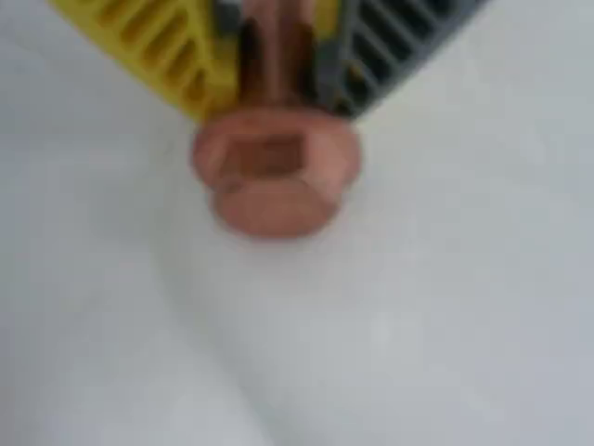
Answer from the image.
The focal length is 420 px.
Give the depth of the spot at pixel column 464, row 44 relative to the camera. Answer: 119 millimeters
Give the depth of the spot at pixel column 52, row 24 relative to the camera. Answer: 114 millimeters
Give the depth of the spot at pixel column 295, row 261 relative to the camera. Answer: 137 millimeters
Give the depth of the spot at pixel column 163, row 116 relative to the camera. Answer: 122 millimeters
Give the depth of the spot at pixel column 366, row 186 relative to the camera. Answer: 130 millimeters
